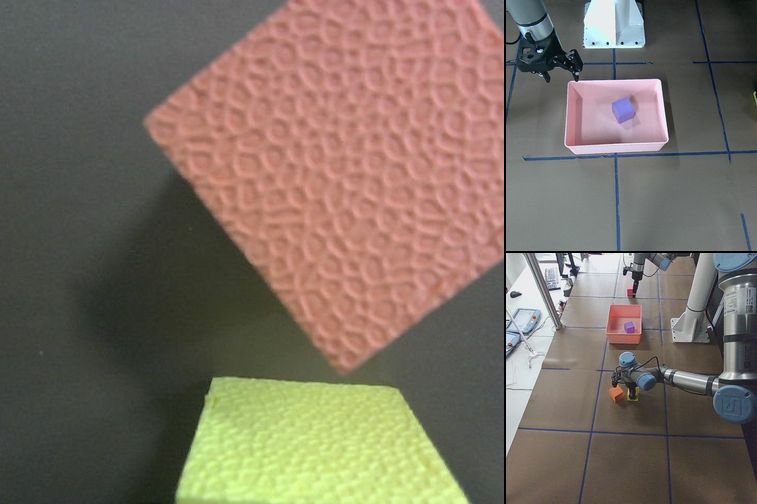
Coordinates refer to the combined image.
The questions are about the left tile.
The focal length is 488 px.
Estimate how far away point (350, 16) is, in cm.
8.4
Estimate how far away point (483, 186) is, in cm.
8.8
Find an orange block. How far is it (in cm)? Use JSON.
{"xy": [378, 177], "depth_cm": 8.8}
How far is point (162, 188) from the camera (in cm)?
15.0
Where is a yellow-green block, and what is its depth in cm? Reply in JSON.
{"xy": [316, 447], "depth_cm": 11.9}
